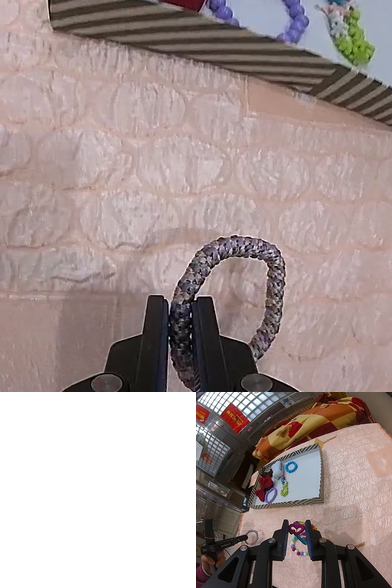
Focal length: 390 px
How far away from the viewer does the striped tray located at <181, 25> sit? -> Approximately 0.171 m.
In this picture, how far from the camera is the pink cloth located at <54, 182>? -> Approximately 0.164 m.
Which of pixel <282, 389> and pixel <304, 263> is the camera farther from? -> Pixel <304, 263>.
What distance separates pixel <338, 216> from the camera? -> Approximately 0.204 m.
Estimate how far from the lens pixel <259, 304> is. -> Approximately 0.178 m.
Calculate the distance from the pink cloth located at <54, 182> to pixel <339, 66>. -> Approximately 0.149 m.
